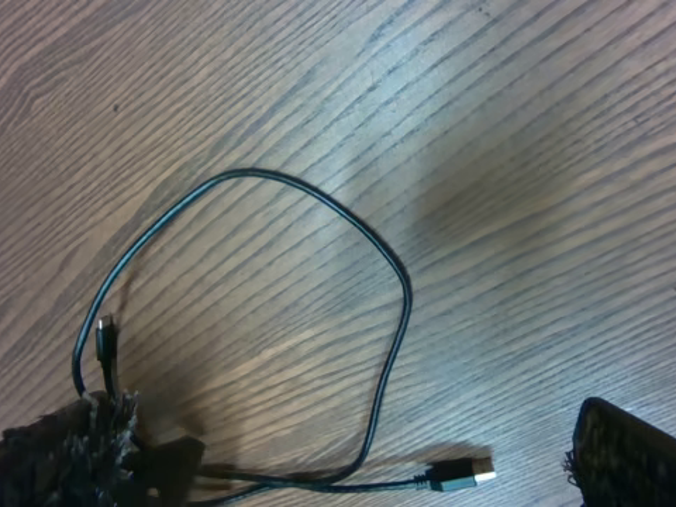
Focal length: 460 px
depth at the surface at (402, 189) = 0.245 metres
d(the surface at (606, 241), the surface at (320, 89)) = 0.168 metres
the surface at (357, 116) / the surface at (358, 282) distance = 0.092 metres
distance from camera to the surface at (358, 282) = 0.263 metres
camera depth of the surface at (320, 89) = 0.241 metres
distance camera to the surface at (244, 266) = 0.276 metres
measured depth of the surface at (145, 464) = 0.275 metres
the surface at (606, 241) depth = 0.229 metres
